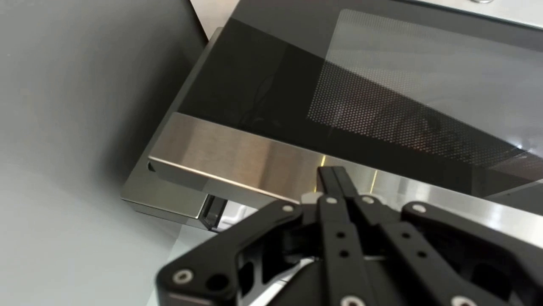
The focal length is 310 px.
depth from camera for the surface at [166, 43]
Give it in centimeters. 44.2 cm
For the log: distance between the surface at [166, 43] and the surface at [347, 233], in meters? 0.427 m
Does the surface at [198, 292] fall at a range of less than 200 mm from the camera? Yep
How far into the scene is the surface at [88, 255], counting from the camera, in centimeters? 38.6 cm
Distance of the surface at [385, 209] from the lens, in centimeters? 12.2 cm
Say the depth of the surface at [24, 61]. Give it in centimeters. 27.8 cm
